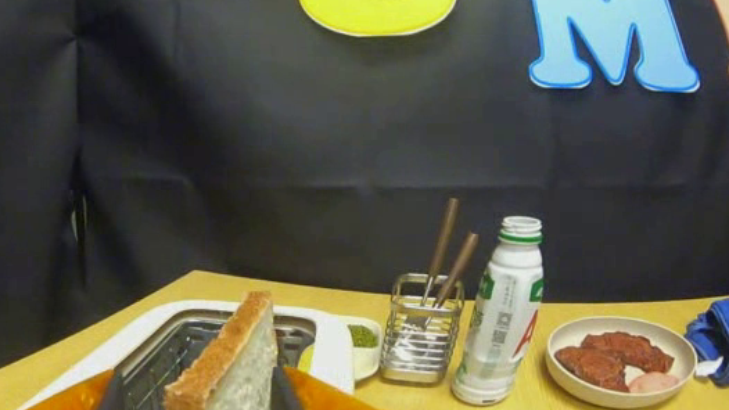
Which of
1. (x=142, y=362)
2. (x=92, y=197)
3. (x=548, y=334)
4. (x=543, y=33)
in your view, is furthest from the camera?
(x=92, y=197)

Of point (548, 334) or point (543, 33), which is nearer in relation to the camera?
point (548, 334)

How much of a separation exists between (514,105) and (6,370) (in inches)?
31.45

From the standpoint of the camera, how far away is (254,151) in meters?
0.71

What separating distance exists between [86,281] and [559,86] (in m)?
1.00

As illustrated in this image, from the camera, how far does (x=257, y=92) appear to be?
2.285 ft

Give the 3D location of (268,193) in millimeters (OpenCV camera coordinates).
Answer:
(-158, -22, 723)

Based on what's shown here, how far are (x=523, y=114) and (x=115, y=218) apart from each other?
2.519ft

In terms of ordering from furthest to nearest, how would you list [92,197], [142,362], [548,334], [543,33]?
[92,197] > [543,33] > [548,334] > [142,362]

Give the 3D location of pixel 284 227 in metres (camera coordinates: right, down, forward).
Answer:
(-0.131, 0.043, 0.731)

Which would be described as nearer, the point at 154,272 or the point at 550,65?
the point at 550,65

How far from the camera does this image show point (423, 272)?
72.1 cm

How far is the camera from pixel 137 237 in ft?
2.50

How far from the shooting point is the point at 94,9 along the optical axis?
0.68 metres

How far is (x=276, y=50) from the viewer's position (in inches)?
27.06

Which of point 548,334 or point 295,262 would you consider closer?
point 548,334

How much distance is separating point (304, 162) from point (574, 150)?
1.516 feet

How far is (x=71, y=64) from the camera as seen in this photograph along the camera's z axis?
2.251 ft

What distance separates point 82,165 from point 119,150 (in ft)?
0.34

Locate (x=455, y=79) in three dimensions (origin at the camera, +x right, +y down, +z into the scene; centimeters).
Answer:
(15.8, -22.0, 68.2)

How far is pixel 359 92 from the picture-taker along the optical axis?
691 millimetres

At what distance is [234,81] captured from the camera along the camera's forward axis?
27.36 inches

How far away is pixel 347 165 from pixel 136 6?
52.0cm
